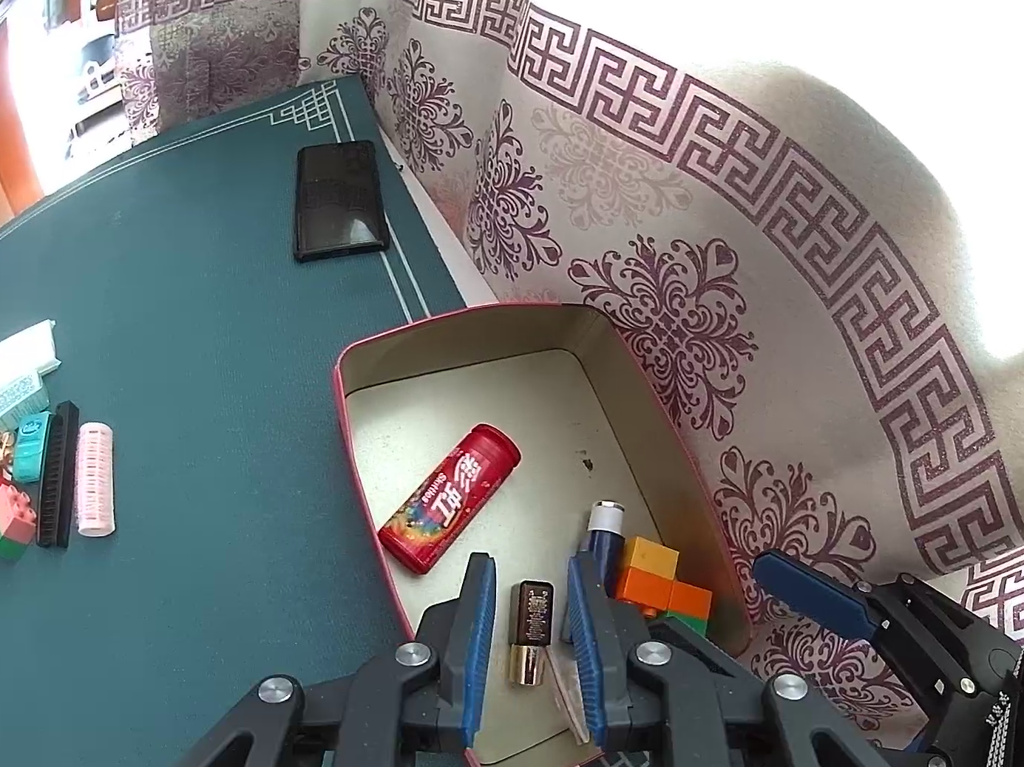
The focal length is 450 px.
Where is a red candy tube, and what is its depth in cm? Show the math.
Location: (449, 498)
Edge pixels: (397, 559), (503, 433)
Span in the image = sqrt((503 - 397)**2 + (559 - 433)**2) = 165 px
Actual span ~ 9.0 cm
Depth = focal length * actual span / span in the image = 450 * 9.0 / 165 = 24.5 cm
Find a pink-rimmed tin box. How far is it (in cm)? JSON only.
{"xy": [356, 371], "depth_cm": 24.4}
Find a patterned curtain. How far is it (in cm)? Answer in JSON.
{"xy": [682, 253], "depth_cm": 21.8}
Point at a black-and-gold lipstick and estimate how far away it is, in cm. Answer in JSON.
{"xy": [531, 631], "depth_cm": 22.9}
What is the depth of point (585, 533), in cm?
28.1
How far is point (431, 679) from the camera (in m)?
0.073
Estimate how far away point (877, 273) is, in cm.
13.5
